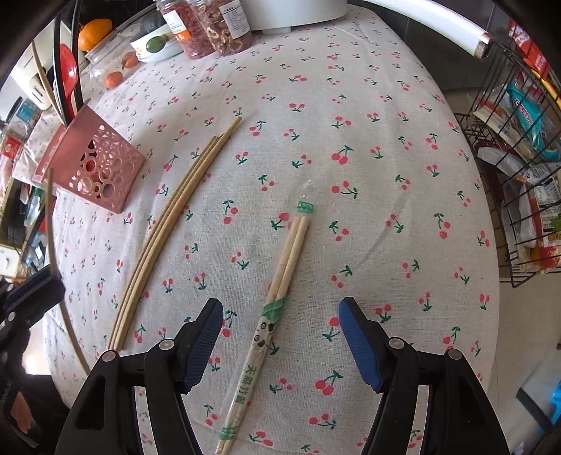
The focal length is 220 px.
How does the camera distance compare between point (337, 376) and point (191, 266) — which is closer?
point (337, 376)

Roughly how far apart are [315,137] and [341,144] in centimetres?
2.1

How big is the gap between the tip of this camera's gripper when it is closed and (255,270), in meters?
0.029

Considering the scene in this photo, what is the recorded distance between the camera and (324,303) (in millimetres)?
124

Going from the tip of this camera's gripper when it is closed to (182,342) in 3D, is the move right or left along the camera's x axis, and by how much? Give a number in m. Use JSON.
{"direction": "left", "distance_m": 0.042}

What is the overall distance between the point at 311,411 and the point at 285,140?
19.3 centimetres

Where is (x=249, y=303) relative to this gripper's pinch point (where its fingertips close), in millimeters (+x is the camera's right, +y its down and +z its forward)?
(-22, -1, 3)

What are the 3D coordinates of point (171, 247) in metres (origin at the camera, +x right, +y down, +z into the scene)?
(-0.084, 0.001, 0.150)

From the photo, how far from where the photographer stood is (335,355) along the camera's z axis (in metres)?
0.114

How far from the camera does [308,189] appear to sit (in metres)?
0.142

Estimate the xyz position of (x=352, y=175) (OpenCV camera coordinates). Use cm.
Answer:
(4.8, -4.9, 13.8)

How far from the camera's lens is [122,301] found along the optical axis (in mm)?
145

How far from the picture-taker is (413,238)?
121 millimetres

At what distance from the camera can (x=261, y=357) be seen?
0.395ft

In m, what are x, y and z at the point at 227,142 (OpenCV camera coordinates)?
(-0.046, -0.088, 0.162)

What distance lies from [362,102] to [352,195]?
0.097 metres

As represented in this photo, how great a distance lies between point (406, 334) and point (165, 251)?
0.179m

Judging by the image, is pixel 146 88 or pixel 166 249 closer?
pixel 166 249

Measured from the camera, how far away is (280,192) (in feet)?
0.474

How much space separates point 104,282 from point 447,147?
0.338m

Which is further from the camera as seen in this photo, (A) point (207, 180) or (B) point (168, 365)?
(A) point (207, 180)

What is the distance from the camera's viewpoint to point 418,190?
0.127 m

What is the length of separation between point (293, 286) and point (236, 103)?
176 mm

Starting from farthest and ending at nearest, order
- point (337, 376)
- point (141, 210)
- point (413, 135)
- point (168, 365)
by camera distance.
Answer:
point (141, 210) → point (413, 135) → point (337, 376) → point (168, 365)

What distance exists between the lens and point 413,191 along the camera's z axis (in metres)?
0.127

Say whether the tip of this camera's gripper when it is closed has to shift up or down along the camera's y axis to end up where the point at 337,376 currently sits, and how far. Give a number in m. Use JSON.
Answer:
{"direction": "down", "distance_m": 0.042}

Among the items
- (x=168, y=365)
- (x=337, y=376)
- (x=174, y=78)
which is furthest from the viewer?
(x=174, y=78)
